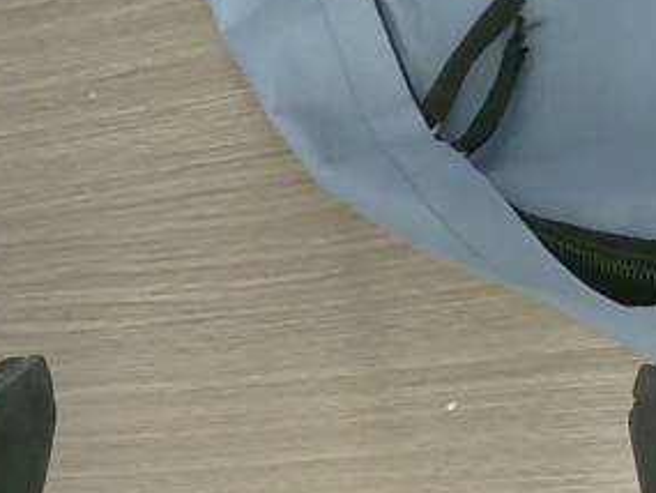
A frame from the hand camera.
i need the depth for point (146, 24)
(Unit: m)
0.380 meters
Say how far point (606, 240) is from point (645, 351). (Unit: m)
0.037 meters
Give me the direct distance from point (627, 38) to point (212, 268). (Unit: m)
0.168 meters
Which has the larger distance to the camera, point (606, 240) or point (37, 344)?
Point (37, 344)
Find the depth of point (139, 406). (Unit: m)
0.384 meters
